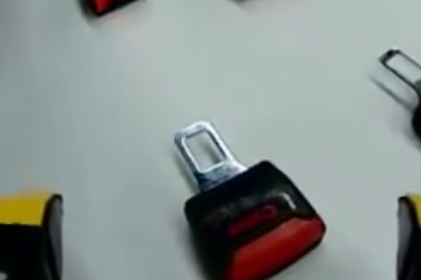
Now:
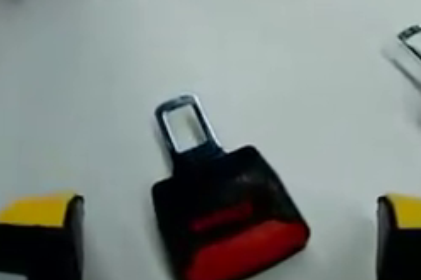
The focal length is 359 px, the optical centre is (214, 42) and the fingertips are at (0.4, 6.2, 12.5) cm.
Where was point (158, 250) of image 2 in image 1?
[193, 259]
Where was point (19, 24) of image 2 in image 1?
[22, 64]
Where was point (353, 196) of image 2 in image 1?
[354, 198]
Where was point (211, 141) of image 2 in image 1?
[228, 161]
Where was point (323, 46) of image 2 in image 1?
[312, 72]
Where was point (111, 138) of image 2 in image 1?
[131, 163]
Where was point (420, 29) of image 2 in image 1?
[396, 52]
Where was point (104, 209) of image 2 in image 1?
[135, 227]
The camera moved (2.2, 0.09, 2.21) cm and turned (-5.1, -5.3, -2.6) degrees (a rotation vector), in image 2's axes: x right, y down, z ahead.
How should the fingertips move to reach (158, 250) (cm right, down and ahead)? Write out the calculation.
Same point in image 1: (193, 259)
Lens distortion: significant, but it mostly cancels in the depth
Without the rotation = (193, 259) rotated by (5.1, 5.3, 2.6) degrees = (218, 217)
Parallax in x = 218 − 158 = 60 px
Pixels from centre = 218 − 214 = 4 px
Depth = (focal length × move right − pixels from centre × move ahead) / parallax = (359 × 2.2 − 4 × 2.21) / 60 = (789.8 − 8.84) / 60 = 780.96 / 60 = 13.0 cm
Right of the camera ≈ -2.3 cm
Down from the camera ≈ 8.6 cm
From the fingertips = (right, down, depth) − fingertips = (-2.3, 8.6, 13.0) − (0.4, 6.2, 12.5) = (-2.7, 2.4, 0.5) cm
Between the fingers? no
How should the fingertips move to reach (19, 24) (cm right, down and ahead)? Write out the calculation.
Same point in image 1: (22, 64)
Lens distortion: significant, but it mostly cancels in the depth
Without the rotation = (22, 64) rotated by (5.1, 5.3, 2.6) degrees = (63, 24)
Parallax in x = 63 − 19 = 44 px
Pixels from centre = 63 − 214 = -151 px
Depth = (focal length × move right − pixels from centre × move ahead) / parallax = (359 × 2.2 − (-151) × 2.21) / 44 = (789.8 − (-333.71)) / 44 = 1123.51 / 44 = 25.5 cm
Right of the camera ≈ -15.5 cm
Down from the camera ≈ -1.4 cm
From the fingertips = (right, down, depth) − fingertips = (-15.5, -1.4, 25.5) − (0.4, 6.2, 12.5) = (-15.9, -7.6, 13.0) cm
Between the fingers? no
